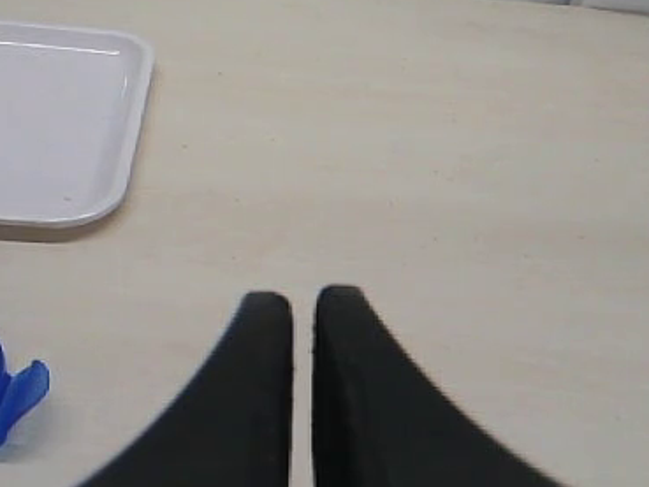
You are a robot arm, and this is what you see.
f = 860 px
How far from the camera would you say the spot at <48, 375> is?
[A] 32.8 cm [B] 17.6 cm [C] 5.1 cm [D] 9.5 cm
A
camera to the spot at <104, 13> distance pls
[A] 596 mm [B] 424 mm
A
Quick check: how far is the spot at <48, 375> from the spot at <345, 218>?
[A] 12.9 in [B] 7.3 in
B
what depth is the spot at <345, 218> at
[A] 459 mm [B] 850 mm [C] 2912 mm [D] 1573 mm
A
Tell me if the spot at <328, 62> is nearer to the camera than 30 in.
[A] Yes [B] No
A
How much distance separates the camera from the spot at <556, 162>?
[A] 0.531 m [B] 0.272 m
A
